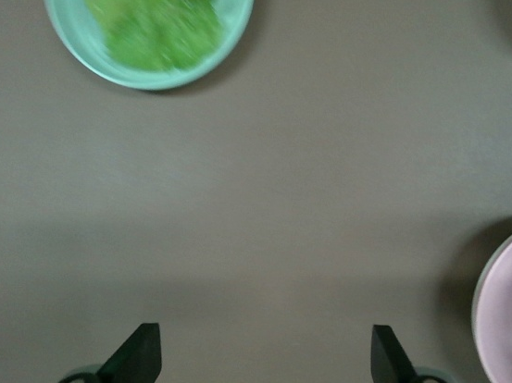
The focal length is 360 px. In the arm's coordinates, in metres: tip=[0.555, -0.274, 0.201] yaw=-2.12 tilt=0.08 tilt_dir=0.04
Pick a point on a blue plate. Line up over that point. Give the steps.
Blue plate: pixel (76, 26)
Spot straight below the gripper: (287, 267)
Error right in the picture ≈ -0.198 m
Error up in the picture ≈ 0.241 m
Picture right, in the arm's axes = (cos(yaw), sin(yaw)) = (cos(-2.12), sin(-2.12)) = (-0.522, -0.853)
Picture up, in the arm's axes = (-sin(yaw), cos(yaw)) = (0.853, -0.522)
Move = error right · picture right + error up · picture up = -0.198 · (-0.522, -0.853) + 0.241 · (0.853, -0.522) = (0.309, 0.043) m
Goal = tip + move = (0.555, -0.274) + (0.309, 0.043) = (0.864, -0.231) m
Length of the move = √(0.309² + 0.043²) = 0.312 m
Lined up already (within 0.02 m)? 0.312 ≥ 0.02, so no
